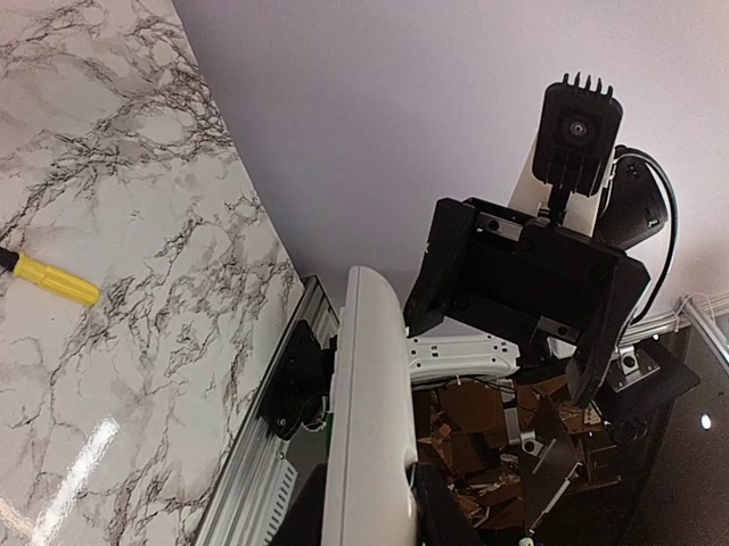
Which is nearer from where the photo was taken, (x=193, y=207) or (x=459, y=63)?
(x=193, y=207)

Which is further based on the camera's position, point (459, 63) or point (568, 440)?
point (568, 440)

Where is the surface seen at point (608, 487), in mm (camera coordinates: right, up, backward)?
(2763, -2410, -3455)

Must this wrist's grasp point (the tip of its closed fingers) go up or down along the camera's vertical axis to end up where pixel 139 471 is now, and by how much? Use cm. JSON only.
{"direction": "down", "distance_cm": 11.3}

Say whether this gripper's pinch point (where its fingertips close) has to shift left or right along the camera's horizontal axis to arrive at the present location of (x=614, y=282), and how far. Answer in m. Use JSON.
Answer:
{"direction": "right", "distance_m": 0.107}

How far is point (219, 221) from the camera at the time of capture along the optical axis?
473mm

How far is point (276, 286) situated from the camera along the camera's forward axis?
0.577 metres

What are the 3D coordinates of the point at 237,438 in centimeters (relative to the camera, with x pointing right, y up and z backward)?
(-15.6, -18.3, -40.4)

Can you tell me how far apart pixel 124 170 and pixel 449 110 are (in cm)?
44.1

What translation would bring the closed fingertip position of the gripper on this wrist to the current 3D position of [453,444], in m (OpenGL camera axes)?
(0.608, -1.159, -2.546)

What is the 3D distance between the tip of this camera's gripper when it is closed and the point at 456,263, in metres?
0.121

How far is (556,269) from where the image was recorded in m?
0.181

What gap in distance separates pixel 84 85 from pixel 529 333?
44.6cm

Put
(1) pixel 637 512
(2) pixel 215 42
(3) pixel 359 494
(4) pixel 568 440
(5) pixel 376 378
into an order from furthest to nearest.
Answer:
(1) pixel 637 512 > (4) pixel 568 440 > (2) pixel 215 42 > (5) pixel 376 378 > (3) pixel 359 494

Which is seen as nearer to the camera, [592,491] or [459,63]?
[459,63]

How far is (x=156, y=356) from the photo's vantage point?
1.069 ft

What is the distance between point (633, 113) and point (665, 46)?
0.133m

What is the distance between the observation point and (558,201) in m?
0.181

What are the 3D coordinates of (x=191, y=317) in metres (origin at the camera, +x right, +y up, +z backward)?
(-0.197, -0.041, -0.389)

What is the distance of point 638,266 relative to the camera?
0.505 feet

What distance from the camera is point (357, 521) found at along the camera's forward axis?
60mm

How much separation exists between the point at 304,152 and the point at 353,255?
199 millimetres

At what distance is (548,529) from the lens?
3.699 m

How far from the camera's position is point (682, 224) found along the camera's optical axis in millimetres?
548

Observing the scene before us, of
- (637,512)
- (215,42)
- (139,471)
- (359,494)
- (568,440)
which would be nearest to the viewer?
(359,494)

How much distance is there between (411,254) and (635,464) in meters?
4.543

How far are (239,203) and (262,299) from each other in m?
0.144
